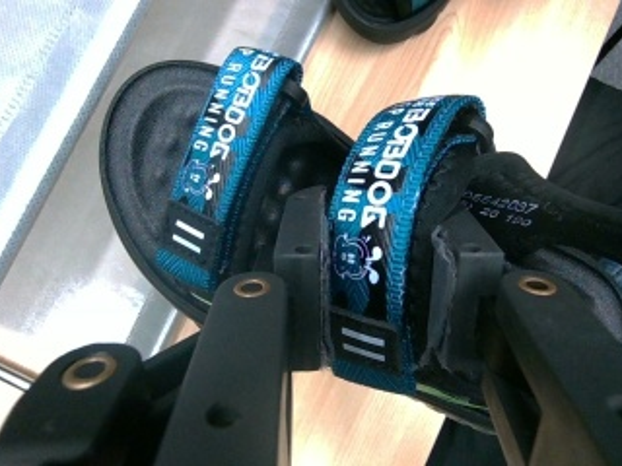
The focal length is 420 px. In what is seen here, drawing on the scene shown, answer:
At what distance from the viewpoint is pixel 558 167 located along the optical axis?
0.391m

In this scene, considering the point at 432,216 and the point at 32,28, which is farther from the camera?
the point at 32,28

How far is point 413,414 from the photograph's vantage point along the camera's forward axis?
298 millimetres

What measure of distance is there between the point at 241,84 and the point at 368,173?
47 mm

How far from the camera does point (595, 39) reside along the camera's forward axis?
0.322 metres

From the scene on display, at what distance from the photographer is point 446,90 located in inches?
12.76

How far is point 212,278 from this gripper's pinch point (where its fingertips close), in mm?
46

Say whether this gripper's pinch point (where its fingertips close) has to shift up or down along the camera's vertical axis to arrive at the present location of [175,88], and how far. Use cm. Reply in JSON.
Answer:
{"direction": "up", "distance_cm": 4.8}

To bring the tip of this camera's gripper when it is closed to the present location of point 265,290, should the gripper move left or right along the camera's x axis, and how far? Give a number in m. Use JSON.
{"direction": "left", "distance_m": 0.021}

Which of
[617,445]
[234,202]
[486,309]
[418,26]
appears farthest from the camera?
[418,26]

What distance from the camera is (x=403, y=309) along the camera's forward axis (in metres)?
0.091

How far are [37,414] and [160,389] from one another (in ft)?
0.062

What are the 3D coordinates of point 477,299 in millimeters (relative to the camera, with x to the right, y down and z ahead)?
(34, 14, 83)

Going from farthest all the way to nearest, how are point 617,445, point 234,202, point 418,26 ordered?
point 418,26
point 234,202
point 617,445

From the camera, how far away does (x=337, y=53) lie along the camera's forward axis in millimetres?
332

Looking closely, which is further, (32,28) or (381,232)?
(32,28)

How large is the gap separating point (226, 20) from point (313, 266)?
0.316 metres

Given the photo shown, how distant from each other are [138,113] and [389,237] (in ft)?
0.371

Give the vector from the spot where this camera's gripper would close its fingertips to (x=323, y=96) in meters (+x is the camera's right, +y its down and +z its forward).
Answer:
(-0.002, -0.102, 0.222)

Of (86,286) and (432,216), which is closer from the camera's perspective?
(432,216)

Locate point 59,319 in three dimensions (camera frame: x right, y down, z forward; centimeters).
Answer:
(-18.3, 6.3, 32.1)

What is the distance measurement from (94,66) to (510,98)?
0.295m

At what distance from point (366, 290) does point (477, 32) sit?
0.316m

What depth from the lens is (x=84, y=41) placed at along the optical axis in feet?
0.445

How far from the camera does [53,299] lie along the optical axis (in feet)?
1.057

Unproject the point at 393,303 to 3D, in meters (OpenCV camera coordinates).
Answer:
(0.018, 0.016, 0.091)

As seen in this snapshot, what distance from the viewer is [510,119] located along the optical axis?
12.54 inches
